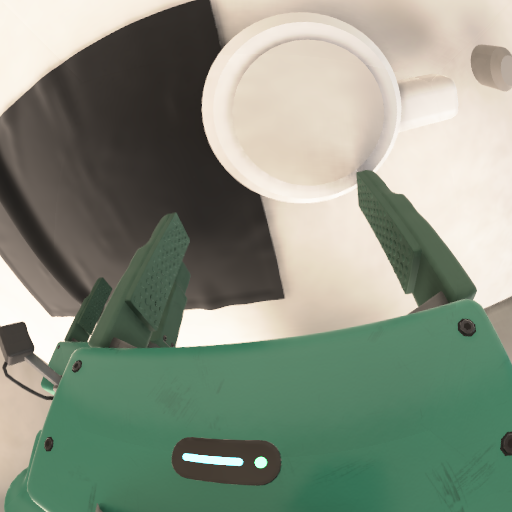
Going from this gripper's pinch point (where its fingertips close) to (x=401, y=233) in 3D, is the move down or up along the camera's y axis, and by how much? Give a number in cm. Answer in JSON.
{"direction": "down", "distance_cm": 2.0}

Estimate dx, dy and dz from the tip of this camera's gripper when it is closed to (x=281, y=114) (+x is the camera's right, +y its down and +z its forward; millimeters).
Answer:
(7, -42, -30)

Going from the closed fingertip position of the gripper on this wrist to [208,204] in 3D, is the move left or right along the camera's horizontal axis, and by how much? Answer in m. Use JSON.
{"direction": "left", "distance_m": 0.052}

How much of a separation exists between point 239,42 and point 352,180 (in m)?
0.099

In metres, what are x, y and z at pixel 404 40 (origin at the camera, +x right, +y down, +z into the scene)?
(0.123, -0.179, 0.134)

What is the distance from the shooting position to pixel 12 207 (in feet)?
0.712

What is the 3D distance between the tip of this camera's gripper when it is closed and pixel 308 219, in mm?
125

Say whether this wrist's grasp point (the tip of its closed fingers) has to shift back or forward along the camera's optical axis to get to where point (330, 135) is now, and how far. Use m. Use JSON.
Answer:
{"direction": "back", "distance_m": 0.023}

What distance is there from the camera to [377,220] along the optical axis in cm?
10.6

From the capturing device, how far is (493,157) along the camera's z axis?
18.9 cm

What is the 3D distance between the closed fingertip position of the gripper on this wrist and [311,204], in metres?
0.117

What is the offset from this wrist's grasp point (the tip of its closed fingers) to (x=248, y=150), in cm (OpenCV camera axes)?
(-1.0, -2.7, -1.7)

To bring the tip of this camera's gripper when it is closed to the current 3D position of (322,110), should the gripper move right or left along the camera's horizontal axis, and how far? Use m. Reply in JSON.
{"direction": "right", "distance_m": 0.027}

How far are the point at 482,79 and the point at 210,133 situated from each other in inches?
8.20

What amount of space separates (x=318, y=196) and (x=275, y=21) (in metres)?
0.102

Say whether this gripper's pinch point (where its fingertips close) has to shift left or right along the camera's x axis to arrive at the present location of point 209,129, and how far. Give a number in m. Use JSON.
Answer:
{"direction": "left", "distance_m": 0.031}

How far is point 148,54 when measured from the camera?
14.8cm

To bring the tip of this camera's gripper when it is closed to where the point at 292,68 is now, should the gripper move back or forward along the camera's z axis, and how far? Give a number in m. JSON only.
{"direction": "back", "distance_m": 0.045}

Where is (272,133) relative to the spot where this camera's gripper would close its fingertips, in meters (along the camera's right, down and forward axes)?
(0.002, -0.035, -0.023)

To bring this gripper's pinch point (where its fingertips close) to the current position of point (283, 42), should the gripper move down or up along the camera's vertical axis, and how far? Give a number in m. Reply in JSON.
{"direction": "up", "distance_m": 0.073}
